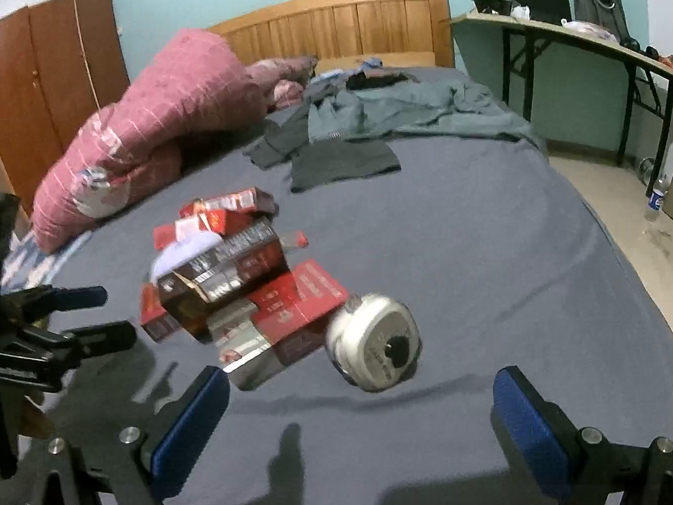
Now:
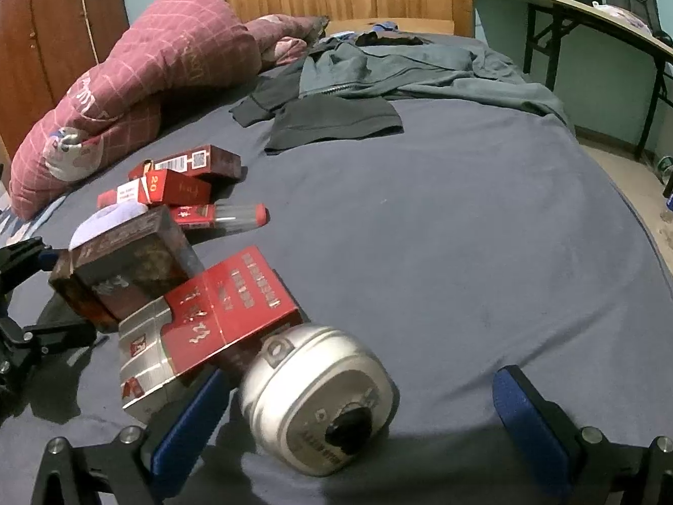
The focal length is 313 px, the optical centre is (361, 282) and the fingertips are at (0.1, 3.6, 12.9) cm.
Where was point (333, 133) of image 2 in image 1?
[344, 173]
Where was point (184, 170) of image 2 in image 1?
[235, 208]
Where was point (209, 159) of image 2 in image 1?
[255, 199]
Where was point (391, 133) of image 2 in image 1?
[392, 172]
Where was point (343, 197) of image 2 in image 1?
[362, 224]
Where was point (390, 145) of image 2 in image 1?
[392, 181]
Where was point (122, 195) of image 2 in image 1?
[181, 229]
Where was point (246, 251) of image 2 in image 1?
[307, 262]
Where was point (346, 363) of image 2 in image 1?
[393, 306]
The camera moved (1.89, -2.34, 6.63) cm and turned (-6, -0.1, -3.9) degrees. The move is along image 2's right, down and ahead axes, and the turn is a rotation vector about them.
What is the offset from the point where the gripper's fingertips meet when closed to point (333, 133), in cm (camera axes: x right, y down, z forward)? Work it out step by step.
Match in image 1: (344, 173)
Lens distortion: too large to triangulate
Depth ≈ 27.1 cm
Right of the camera ≈ -2.6 cm
Down from the camera ≈ -14.1 cm
From the fingertips = (right, down, depth) - fingertips = (-2.6, -14.1, 27.1) - (0.1, 3.6, 12.9) = (-2.7, -17.7, 14.2) cm
Between the fingers? no
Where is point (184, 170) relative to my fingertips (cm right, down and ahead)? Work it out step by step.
Match in image 1: (235, 208)
Lens distortion: too large to triangulate
Depth ≈ 19.4 cm
Right of the camera ≈ -13.1 cm
Down from the camera ≈ -8.3 cm
From the fingertips = (right, down, depth) - fingertips = (-13.1, -8.3, 19.4) - (0.1, 3.6, 12.9) = (-13.2, -11.9, 6.5) cm
Between the fingers? no
